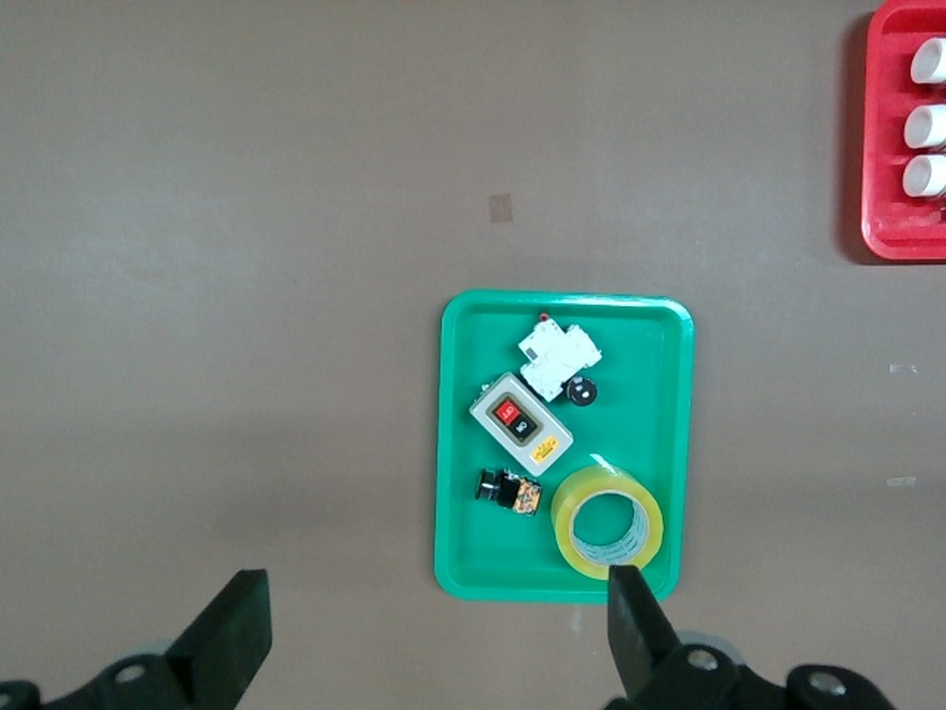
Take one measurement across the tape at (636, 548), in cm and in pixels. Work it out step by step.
Actual size ~ 10.8 cm
Edge pixels: (556, 535), (656, 503)
Size in pixels = sqrt((656 - 556)**2 + (535 - 503)**2) = 105 px
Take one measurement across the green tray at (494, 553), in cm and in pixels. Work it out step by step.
Actual size ~ 26.0 cm
Edge pixels: (439, 443), (685, 452)
Size in pixels = sqrt((685 - 439)**2 + (452 - 443)**2) = 246 px
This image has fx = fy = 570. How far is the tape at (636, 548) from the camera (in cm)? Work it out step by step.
Depth = focal length * actual size / size in pixels = 570 * 10.8 / 105 = 58.6 cm
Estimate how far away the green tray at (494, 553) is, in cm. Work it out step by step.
Depth = focal length * actual size / size in pixels = 570 * 26.0 / 246 = 60.2 cm
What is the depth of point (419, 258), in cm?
61.0
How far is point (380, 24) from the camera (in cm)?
59.0
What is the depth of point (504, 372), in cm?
61.8
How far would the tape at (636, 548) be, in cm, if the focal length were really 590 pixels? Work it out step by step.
Depth = focal length * actual size / size in pixels = 590 * 10.8 / 105 = 60.7 cm
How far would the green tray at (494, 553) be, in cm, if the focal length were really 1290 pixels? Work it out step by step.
Depth = focal length * actual size / size in pixels = 1290 * 26.0 / 246 = 136.3 cm
